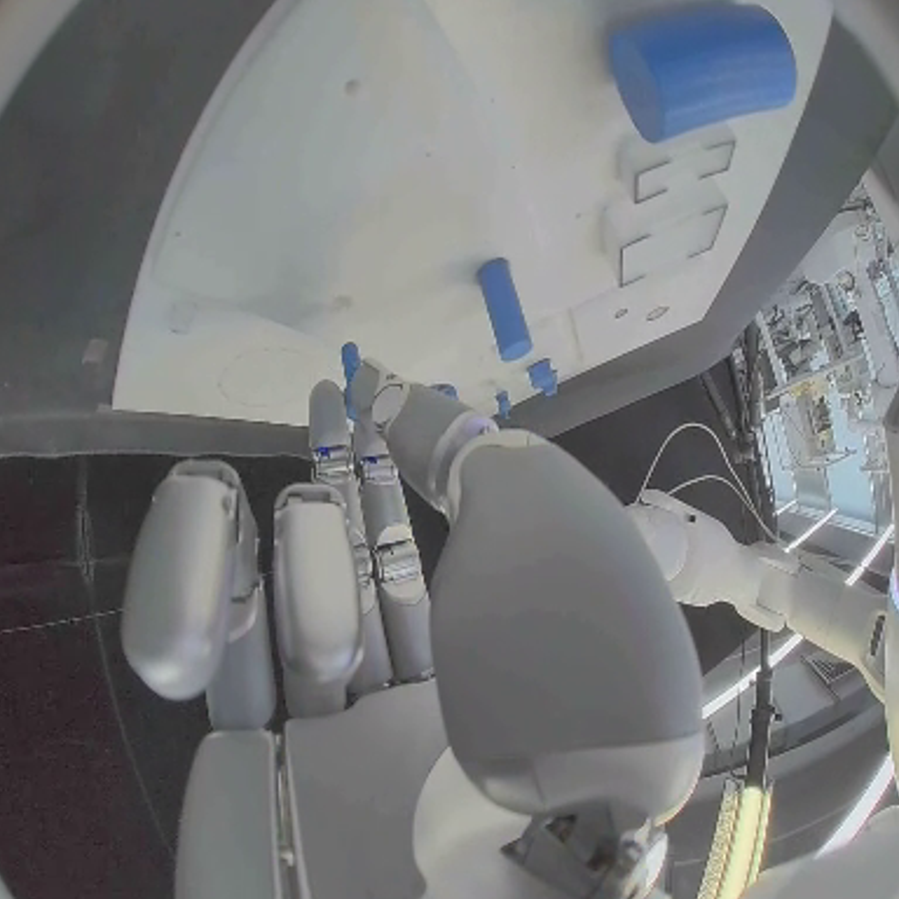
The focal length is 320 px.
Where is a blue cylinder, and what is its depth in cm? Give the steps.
Position in the image: (495, 282)
Edges: (490, 260), (519, 359)
Apparent size = √((519 − 490)² + (359 − 260)²) = 103 px
Actual size ≈ 4.3 cm
Depth = focal length × actual size / apparent size = 320 × 4.3 / 103 = 13.4 cm
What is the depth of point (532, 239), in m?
0.143
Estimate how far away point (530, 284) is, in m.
0.179
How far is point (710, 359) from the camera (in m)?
0.495
